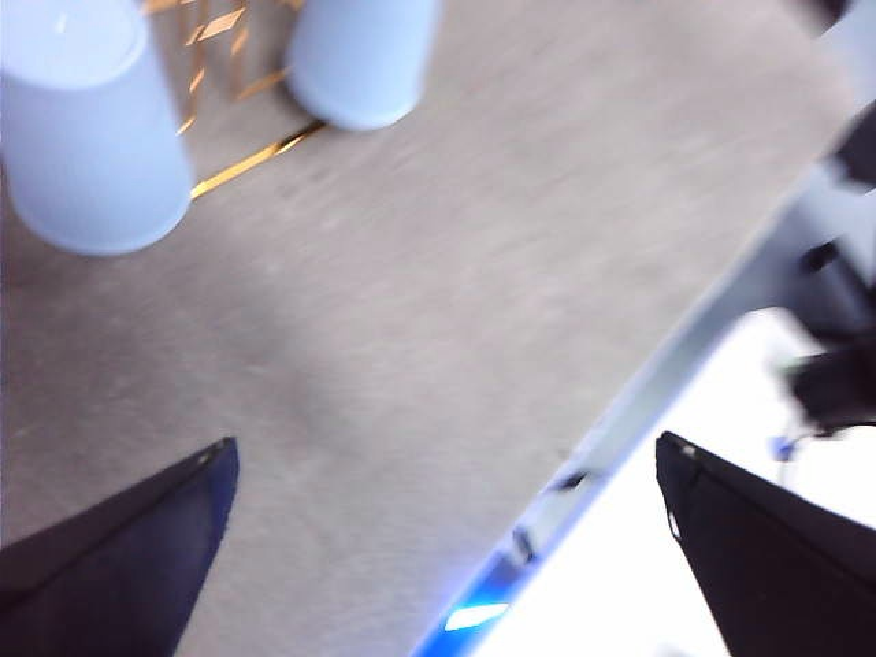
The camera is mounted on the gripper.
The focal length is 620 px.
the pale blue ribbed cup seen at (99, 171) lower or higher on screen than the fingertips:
Higher.
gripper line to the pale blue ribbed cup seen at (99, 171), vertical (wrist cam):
Up 4.2 cm.
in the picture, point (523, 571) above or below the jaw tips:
Below.
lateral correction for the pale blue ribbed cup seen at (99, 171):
Left.
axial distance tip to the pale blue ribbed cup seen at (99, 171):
15.5 cm.
